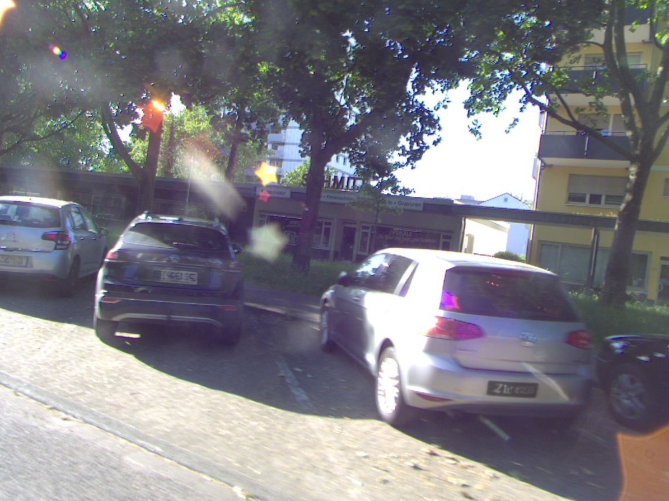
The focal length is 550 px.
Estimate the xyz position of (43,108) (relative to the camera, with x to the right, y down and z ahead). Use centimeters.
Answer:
(-1473, -694, 2784)

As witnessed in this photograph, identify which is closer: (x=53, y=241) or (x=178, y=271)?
(x=178, y=271)

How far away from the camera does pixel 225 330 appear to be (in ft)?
22.0

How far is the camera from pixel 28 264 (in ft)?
27.8

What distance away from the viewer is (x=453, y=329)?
4.21 metres

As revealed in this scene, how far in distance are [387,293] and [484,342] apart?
4.31ft

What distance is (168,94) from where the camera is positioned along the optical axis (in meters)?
11.8

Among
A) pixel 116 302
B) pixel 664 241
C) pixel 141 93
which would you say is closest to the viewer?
pixel 116 302

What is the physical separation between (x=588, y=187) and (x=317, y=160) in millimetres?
16706

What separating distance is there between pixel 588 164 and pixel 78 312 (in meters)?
23.6

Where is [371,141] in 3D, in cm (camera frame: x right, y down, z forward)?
(126, -354, 1866)

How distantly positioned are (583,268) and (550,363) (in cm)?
2395

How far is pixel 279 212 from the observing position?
3186 centimetres

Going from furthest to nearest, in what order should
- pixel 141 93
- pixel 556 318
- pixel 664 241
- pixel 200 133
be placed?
pixel 200 133 > pixel 664 241 > pixel 141 93 > pixel 556 318

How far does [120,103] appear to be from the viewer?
13120mm

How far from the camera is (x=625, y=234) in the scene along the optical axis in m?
16.8

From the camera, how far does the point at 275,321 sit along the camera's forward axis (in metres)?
9.04

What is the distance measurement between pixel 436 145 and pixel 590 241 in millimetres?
13128

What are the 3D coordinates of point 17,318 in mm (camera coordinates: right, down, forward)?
(-4147, 856, 7217)

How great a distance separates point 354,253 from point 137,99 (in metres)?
19.5

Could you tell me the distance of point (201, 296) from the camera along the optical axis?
6.18 meters

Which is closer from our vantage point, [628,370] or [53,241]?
[628,370]

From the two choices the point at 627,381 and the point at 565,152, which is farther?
the point at 565,152
